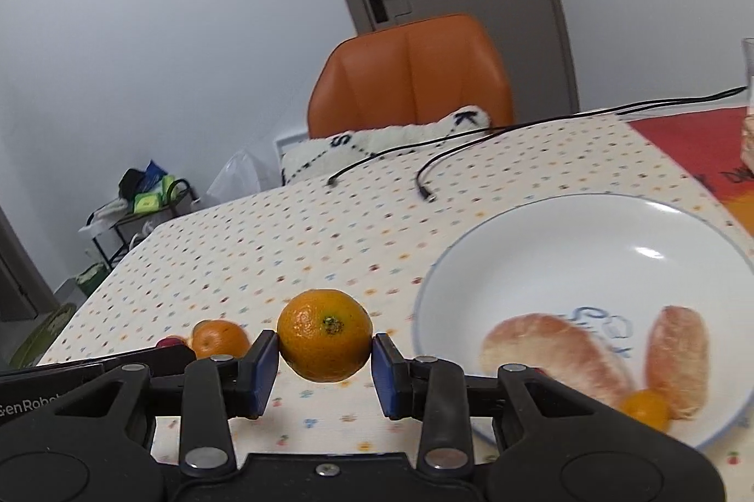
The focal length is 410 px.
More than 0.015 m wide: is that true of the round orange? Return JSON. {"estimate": true}
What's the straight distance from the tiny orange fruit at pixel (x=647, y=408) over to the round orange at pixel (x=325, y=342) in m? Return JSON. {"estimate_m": 0.137}
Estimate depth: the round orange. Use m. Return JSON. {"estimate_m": 0.124}
